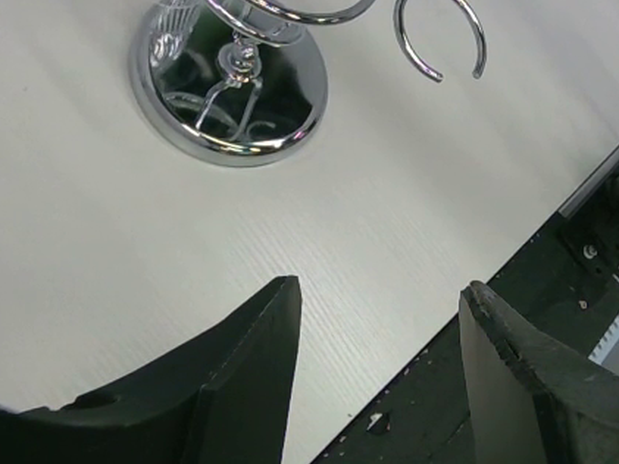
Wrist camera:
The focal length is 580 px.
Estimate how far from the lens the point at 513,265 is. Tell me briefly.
About 19.5 in from the camera.

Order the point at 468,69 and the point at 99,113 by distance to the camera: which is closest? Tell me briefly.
the point at 99,113

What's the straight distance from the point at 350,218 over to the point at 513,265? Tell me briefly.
Just about 6.3 in.

